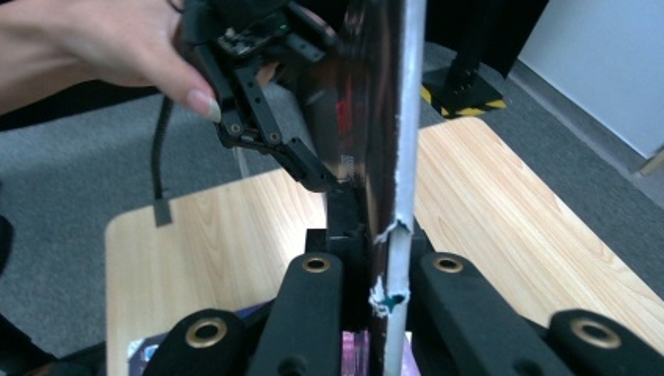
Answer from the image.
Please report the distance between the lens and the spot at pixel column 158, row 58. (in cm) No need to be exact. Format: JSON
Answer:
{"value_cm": 19}
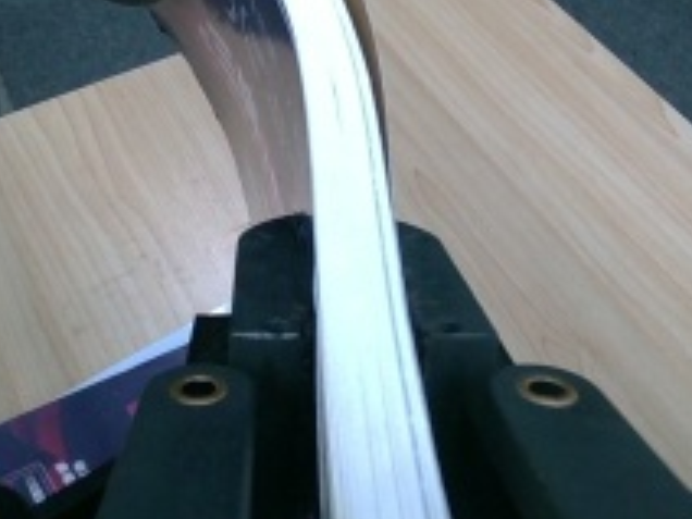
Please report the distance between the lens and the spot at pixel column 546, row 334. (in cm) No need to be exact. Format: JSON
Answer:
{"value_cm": 39}
